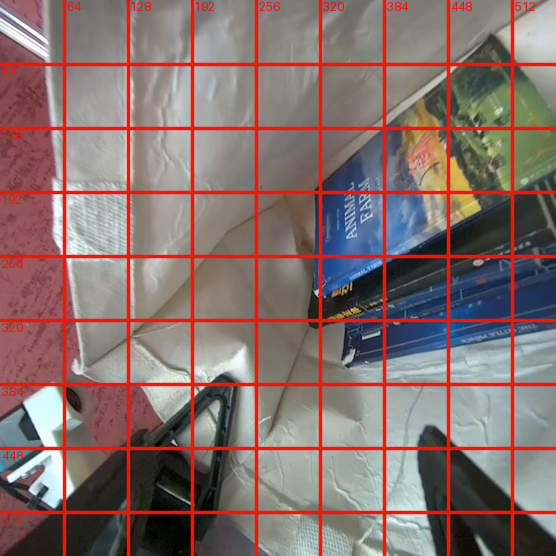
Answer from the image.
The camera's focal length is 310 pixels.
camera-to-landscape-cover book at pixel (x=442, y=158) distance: 0.239 m
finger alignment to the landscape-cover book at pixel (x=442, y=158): right by 0.121 m / up by 0.055 m
